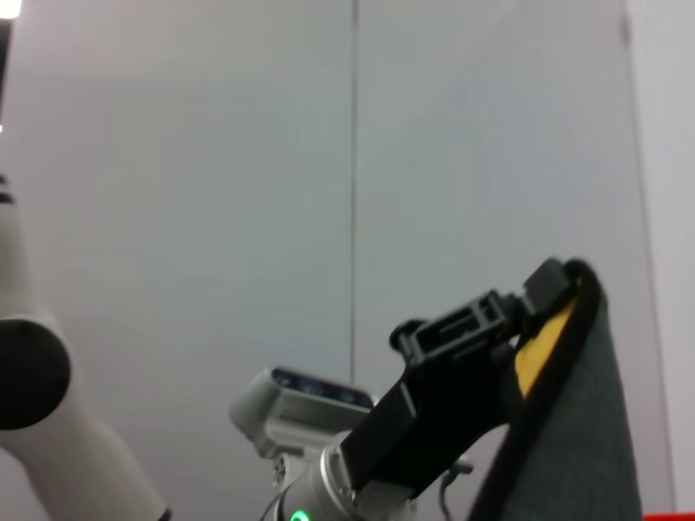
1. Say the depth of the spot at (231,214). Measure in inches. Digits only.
29.1
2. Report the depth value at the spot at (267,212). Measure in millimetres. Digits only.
748
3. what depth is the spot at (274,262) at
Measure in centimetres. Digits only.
73.9
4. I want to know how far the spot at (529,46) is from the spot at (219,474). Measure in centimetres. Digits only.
64.2
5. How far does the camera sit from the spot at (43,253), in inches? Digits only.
27.1
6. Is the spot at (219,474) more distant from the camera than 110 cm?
Nope.
